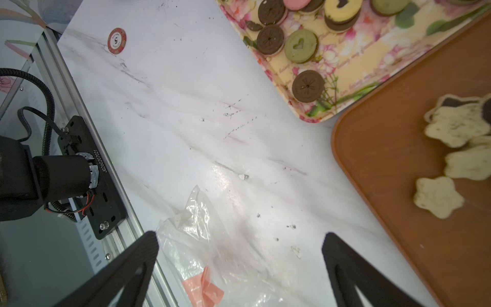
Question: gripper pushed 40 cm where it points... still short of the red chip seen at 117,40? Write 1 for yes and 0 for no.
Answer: 0

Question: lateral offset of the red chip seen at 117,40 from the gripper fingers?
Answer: 203 mm left.

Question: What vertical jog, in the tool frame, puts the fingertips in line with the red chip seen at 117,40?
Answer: 107 mm up.

